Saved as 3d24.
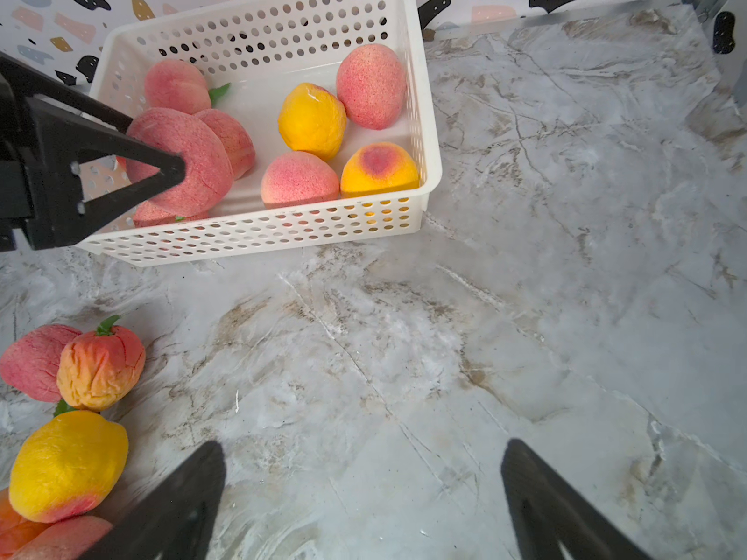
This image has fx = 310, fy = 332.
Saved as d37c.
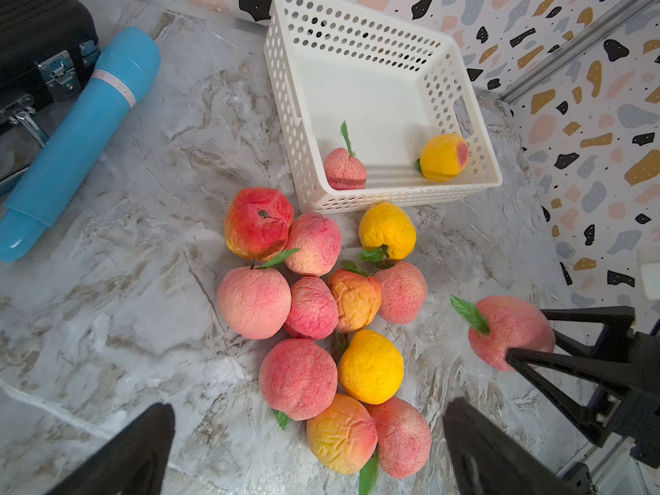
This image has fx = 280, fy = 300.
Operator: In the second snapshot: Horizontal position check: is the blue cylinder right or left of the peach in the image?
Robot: Left.
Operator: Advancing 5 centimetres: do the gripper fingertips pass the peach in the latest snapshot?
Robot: No.
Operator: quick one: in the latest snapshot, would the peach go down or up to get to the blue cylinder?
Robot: Up.
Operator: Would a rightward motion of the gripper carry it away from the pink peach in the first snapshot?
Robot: Yes.
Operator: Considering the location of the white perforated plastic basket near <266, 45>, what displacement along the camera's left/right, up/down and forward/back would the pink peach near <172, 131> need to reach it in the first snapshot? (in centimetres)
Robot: 2.1 centimetres right, then 15.9 centimetres up, then 14.8 centimetres forward.
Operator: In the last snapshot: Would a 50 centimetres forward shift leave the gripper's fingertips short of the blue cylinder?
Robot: No.
